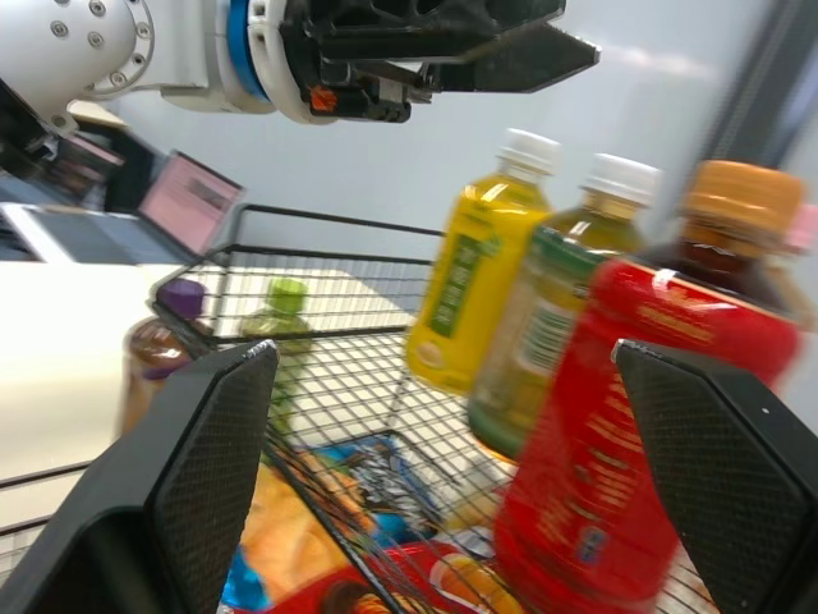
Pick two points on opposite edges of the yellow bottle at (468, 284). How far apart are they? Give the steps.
Actual size ≈ 14.2 cm
Opposite edges: (425, 380), (536, 135)
Size in the image = √((536 − 425)² + (380 − 135)²) = 269 px
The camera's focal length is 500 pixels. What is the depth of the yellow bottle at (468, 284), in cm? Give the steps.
Depth = focal length × actual size ÷ size in the image = 500 × 14.2 ÷ 269 = 26.4 cm
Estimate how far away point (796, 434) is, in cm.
6.5
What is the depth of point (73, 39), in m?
0.198
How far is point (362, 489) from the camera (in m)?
0.285
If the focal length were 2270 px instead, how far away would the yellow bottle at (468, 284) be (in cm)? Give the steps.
Depth = focal length × actual size ÷ size in the image = 2270 × 14.2 ÷ 269 = 119.8 cm
